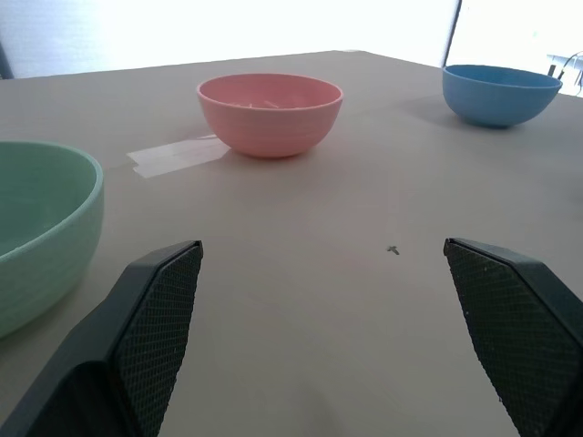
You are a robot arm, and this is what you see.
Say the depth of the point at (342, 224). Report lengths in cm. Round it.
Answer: About 26 cm from the camera.
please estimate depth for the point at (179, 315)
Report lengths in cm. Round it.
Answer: Maybe 8 cm.
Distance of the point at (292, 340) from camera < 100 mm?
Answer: no
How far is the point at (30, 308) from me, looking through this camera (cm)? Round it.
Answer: I'd say 15 cm.
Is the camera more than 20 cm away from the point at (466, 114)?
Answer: yes
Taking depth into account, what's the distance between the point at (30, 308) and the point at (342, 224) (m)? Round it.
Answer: roughly 0.18 m
